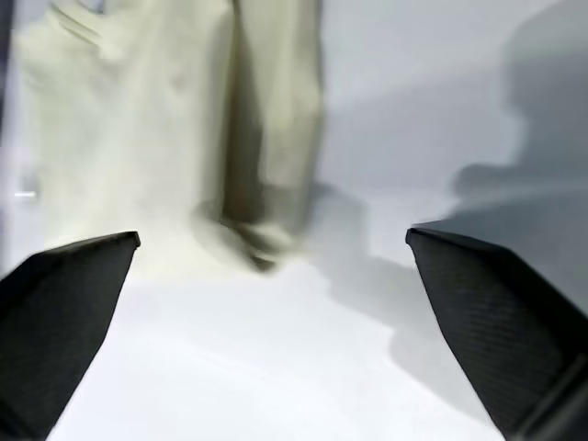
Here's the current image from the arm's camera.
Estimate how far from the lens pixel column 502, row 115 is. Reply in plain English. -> Maybe 9.1cm.
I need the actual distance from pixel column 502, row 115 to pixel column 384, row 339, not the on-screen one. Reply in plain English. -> I'd say 9.0cm.
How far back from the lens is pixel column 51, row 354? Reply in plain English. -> 6.1cm or so.
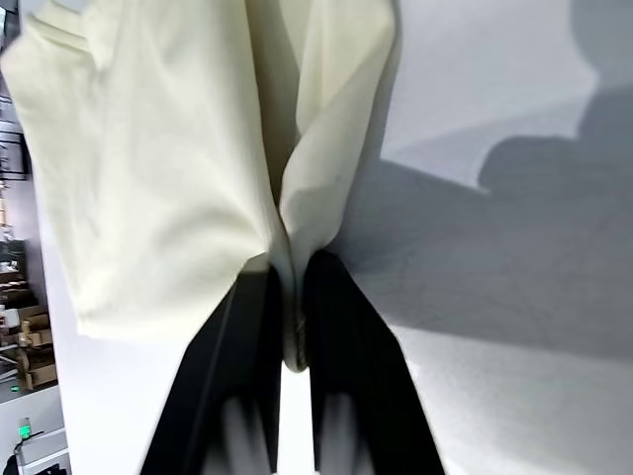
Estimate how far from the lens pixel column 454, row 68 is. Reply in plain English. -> Maybe 7.0cm.
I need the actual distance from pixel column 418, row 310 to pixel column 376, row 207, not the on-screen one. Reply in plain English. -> I'd say 3.1cm.
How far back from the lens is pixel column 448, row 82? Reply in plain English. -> 7.1cm or so.
